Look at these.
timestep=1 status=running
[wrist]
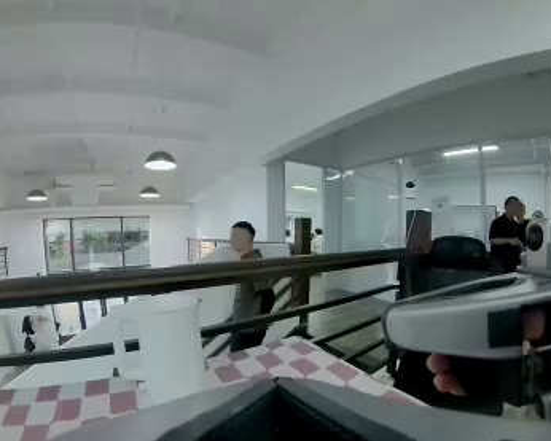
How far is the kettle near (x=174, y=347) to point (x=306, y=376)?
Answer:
0.36 m
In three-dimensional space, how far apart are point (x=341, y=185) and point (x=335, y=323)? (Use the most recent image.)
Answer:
2.78 m
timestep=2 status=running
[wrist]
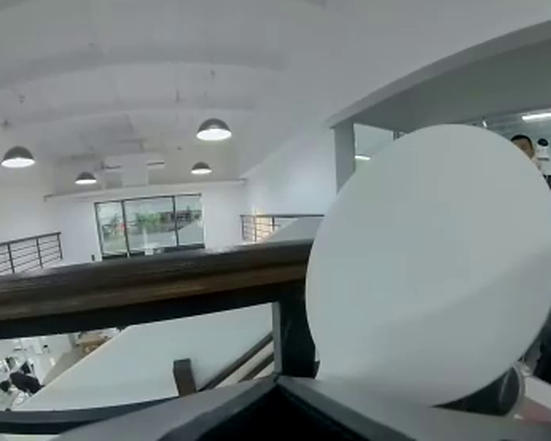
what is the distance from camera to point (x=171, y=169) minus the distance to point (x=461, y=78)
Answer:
3.93 m
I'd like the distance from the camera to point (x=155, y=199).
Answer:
5.57 m
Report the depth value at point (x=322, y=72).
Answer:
2.84 m
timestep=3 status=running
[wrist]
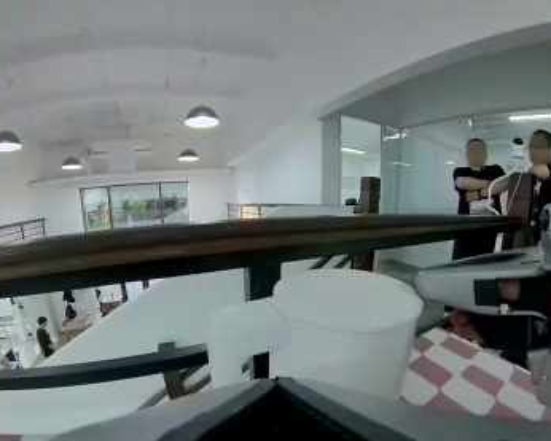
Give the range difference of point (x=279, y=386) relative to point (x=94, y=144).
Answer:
-4.77 m
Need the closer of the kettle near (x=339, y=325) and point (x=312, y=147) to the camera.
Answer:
the kettle near (x=339, y=325)
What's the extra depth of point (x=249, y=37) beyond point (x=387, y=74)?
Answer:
1.16 m
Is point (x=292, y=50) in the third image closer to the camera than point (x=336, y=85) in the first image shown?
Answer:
no
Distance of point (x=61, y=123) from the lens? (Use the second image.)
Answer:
3.55 m
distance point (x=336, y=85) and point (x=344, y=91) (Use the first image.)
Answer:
0.14 m
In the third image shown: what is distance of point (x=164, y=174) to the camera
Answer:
5.71 m
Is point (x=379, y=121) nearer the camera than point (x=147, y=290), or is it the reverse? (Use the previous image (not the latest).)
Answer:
point (x=147, y=290)
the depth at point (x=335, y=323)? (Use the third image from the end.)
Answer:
2.88 m
